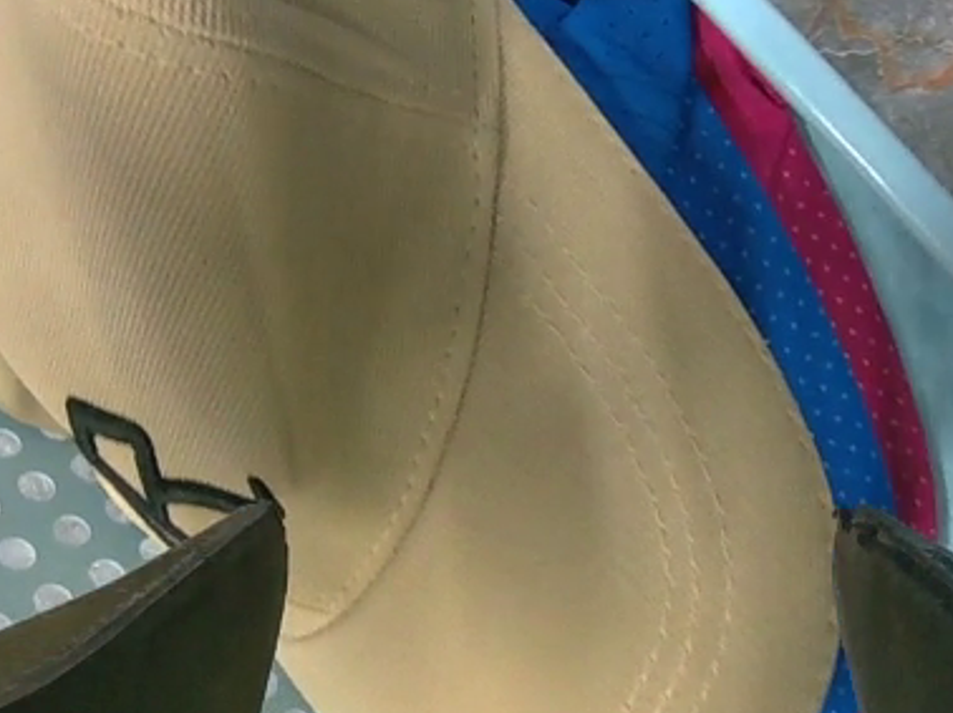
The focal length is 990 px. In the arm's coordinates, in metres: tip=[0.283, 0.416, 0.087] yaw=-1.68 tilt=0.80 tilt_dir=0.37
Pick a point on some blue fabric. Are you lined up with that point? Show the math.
Blue fabric: at (611, 13)
Spot straight below the gripper: (608, 509)
Gap right in the image ≈ -0.005 m
Gap up in the image ≈ 0.082 m
Image right, in the arm's axes = (cos(yaw), sin(yaw)) = (cos(-1.68), sin(-1.68)) = (-0.109, -0.994)
Image up, in the arm's axes = (-sin(yaw), cos(yaw)) = (0.994, -0.109)
Move = gap right * image right + gap up * image up = -0.005 * (-0.109, -0.994) + 0.082 * (0.994, -0.109) = (0.082, -0.004) m
Target = tip + move = (0.283, 0.416) + (0.082, -0.004) = (0.365, 0.412) m
Distance to move = sqrt(0.082^2 + (-0.004)^2) = 0.082 m
Lined up (within 0.02 m)? 0.082 >= 0.02, so no
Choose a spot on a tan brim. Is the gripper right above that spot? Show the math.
Tan brim: at (578, 678)
Spot straight below the gripper: (608, 509)
Gap right in the image ≈ -0.006 m
Gap up in the image ≈ -0.032 m
Image right, in the arm's axes = (cos(yaw), sin(yaw)) = (cos(-1.68), sin(-1.68)) = (-0.109, -0.994)
Image up, in the arm's axes = (-sin(yaw), cos(yaw)) = (0.994, -0.109)
Move = gap right * image right + gap up * image up = -0.006 * (-0.109, -0.994) + (-0.032) * (0.994, -0.109) = (-0.031, 0.009) m
Target = tip + move = (0.283, 0.416) + (-0.031, 0.009) = (0.252, 0.425) m
Distance to move = sqrt((-0.031)^2 + 0.009^2) = 0.032 m
Lined up (within 0.02 m)? 0.032 >= 0.02, so no
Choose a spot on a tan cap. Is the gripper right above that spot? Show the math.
Tan cap: at (286, 207)
Spot straight below the gripper: (608, 509)
Gap right in the image ≈ -0.035 m
Gap up in the image ≈ 0.050 m
Image right, in the arm's axes = (cos(yaw), sin(yaw)) = (cos(-1.68), sin(-1.68)) = (-0.109, -0.994)
Image up, in the arm's axes = (-sin(yaw), cos(yaw)) = (0.994, -0.109)
Move = gap right * image right + gap up * image up = -0.035 * (-0.109, -0.994) + 0.050 * (0.994, -0.109) = (0.054, 0.029) m
Target = tip + move = (0.283, 0.416) + (0.054, 0.029) = (0.337, 0.445) m
Distance to move = sqrt(0.054^2 + 0.029^2) = 0.061 m
Lined up (within 0.02 m)? 0.061 >= 0.02, so no
